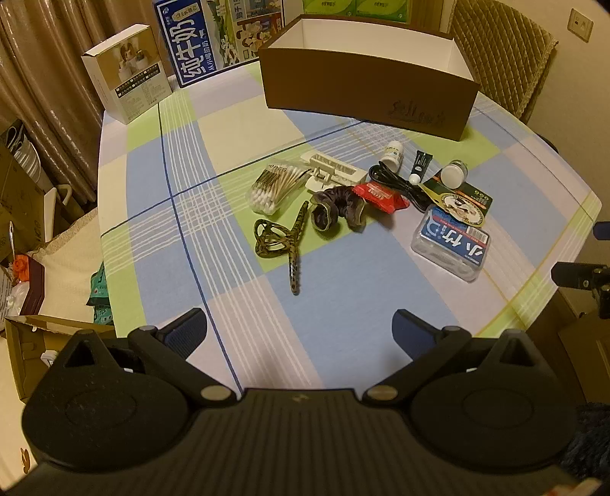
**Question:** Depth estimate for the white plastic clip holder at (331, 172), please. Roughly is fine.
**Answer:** Around 0.33 metres.

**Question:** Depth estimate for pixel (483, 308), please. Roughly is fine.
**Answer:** Around 0.26 metres.

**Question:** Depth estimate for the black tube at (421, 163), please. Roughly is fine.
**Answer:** Around 0.36 metres.

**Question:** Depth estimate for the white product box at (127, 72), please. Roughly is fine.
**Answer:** Around 0.42 metres.

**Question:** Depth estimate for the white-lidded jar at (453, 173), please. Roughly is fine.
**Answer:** Around 0.32 metres.

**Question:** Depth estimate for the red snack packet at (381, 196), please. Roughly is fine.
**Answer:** Around 0.30 metres.

